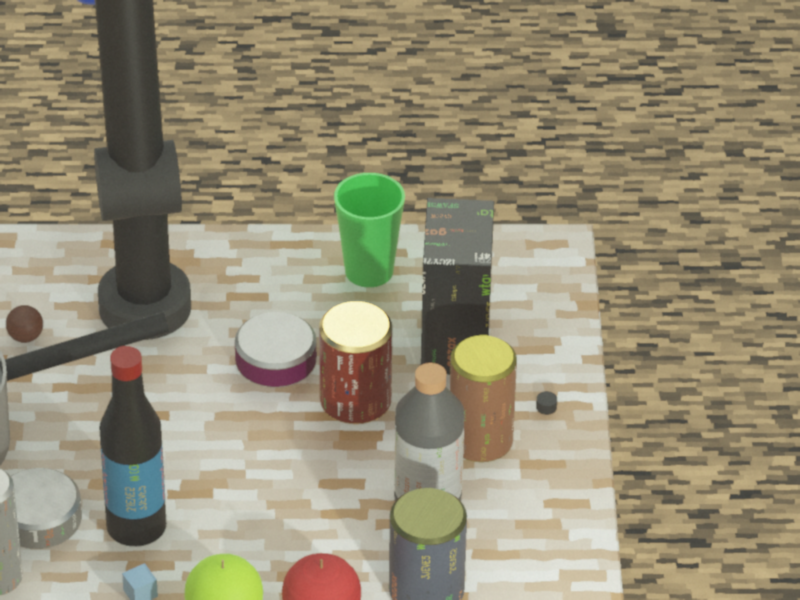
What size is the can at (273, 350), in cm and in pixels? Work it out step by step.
Actual size ≈ 8.4 cm
Opposite edges: (235, 350), (316, 350)
Apparent size = 316 - 235 = 81 px
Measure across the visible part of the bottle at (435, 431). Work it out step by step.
Actual size ≈ 6.6 cm
Opposite edges: (395, 431), (463, 432)
Apparent size = sqrt((463 - 395)^2 + (432 - 431)^2) = 68 px
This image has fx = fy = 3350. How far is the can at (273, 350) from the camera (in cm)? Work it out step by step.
Depth = focal length * actual size / apparent size = 3350 * 8.4 / 81 = 347.4 cm
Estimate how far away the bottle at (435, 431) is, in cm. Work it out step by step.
Depth = focal length * actual size / apparent size = 3350 * 6.6 / 68 = 325.1 cm
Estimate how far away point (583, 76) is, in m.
5.22
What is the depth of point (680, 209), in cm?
499.4
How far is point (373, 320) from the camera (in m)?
3.38
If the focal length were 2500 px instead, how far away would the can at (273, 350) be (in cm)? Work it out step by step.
Depth = focal length * actual size / apparent size = 2500 * 8.4 / 81 = 259.3 cm
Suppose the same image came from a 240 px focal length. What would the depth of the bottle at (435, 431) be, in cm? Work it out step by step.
Depth = focal length * actual size / apparent size = 240 * 6.6 / 68 = 23.3 cm
